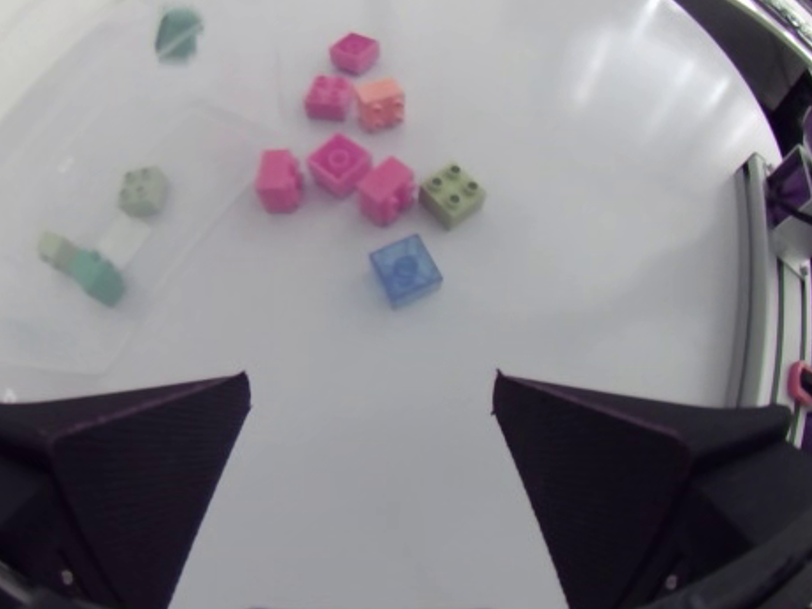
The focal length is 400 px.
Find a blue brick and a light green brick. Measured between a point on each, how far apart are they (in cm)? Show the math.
Blue brick: at (405, 265), depth ≈ 22.5 cm
Light green brick: at (451, 195), depth ≈ 23.9 cm
Difference in the image plane ≈ 5.3 cm
Depth difference = 23.9 - 22.5 = 1.4 cm
Total distance = sqrt(difference in the image plane^2 + depth difference^2) = sqrt(5.3^2 + 1.4^2) = 5.5 cm
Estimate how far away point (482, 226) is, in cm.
25.5
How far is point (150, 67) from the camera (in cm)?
34.8
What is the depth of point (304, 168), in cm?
27.9
